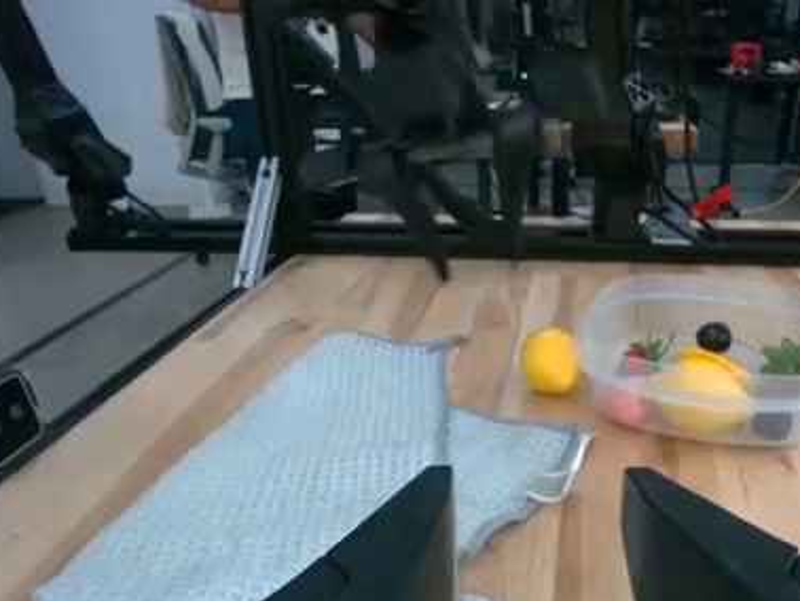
Q1. Is the tupperware at <716, 362> positioned to the left or right of the gripper in this frame?
a. right b. left
A1. a

Q2. Along the approach axis, how far is the tupperware at <716, 362> ahead of the jaws?
a. 613 mm b. 298 mm
A2. b

